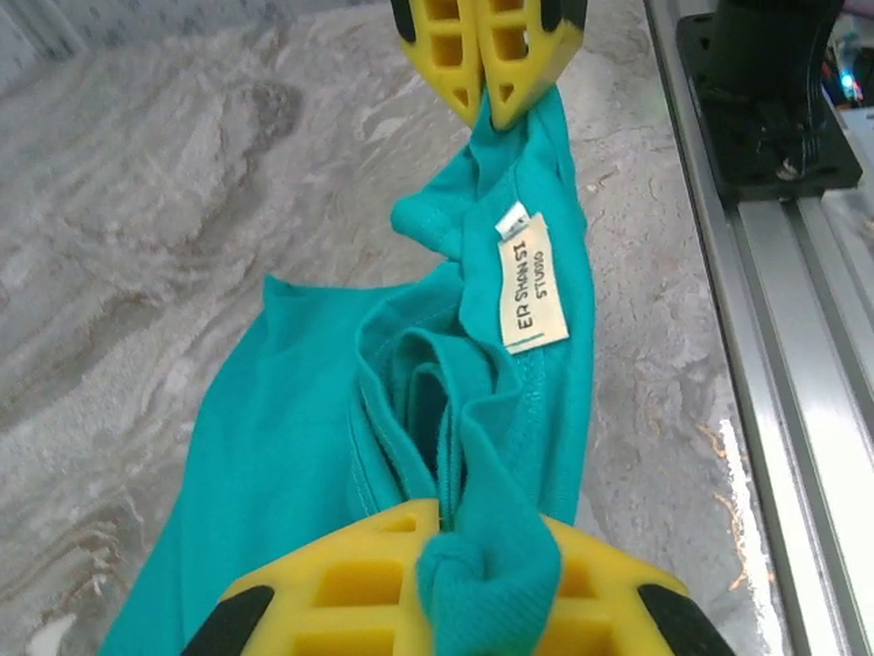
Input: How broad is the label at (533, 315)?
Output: 0.5 inches
